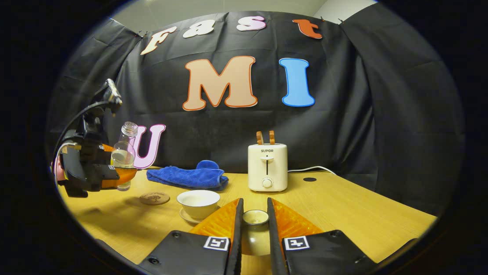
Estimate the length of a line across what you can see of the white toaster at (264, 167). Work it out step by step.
Actual size ≈ 12.3 cm
Edge pixels: (247, 167), (287, 167)
Size in the image = 287 - 247 = 40 px
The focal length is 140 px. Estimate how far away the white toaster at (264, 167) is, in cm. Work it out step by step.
Depth = focal length · actual size / size in the image = 140 · 12.3 / 40 = 43.0 cm
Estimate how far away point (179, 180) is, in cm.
41.7
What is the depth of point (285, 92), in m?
0.647
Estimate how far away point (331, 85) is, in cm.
60.1
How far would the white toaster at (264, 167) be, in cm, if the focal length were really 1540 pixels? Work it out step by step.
Depth = focal length · actual size / size in the image = 1540 · 12.3 / 40 = 473.6 cm
